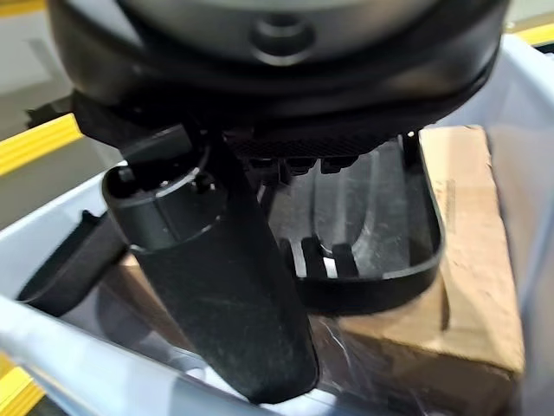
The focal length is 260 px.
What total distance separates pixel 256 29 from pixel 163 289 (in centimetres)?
6.1

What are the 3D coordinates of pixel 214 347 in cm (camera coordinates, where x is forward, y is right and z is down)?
(8.1, -1.9, 4.0)

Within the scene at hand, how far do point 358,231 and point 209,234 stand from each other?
151 mm

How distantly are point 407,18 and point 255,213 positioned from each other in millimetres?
51

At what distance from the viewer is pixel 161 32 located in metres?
0.04

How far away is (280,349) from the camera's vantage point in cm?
8.7

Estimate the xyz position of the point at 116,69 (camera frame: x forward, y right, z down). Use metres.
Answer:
(0.048, -0.029, -0.027)

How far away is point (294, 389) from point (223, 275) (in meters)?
0.06

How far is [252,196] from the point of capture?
0.240 ft

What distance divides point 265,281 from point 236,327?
0.02 metres

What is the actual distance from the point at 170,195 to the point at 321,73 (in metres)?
0.04

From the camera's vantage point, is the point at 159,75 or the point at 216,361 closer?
the point at 159,75

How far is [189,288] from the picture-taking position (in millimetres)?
67

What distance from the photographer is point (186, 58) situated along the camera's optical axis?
4.6 cm

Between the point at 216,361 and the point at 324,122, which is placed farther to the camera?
the point at 216,361

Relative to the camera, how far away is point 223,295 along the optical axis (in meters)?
0.07

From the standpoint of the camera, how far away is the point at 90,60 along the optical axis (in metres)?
0.05

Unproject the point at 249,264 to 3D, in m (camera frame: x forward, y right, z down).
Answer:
(0.070, -0.007, 0.013)

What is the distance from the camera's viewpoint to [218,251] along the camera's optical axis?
0.06 m

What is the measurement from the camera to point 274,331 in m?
0.08

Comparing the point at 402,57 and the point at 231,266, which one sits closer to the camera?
the point at 402,57
